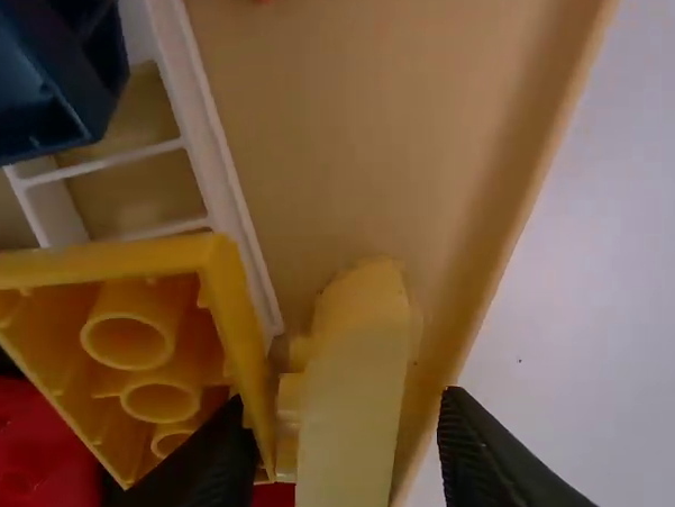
Q: Tell me the distance from the viewpoint to the tray located at x=406, y=96. (Unit: mm) A rough figure will do. Say it as you would aloud.
A: Ninety-four millimetres.
Q: Is the small yellow block located at x=355, y=432 less than 40 millimetres away from where the picture was taken?
A: No.
Q: Looking at this photo, what's the depth of the surface at x=328, y=282 (mm)? A rough figure will do. Say it as you would aloud.
A: One hundred eight millimetres.
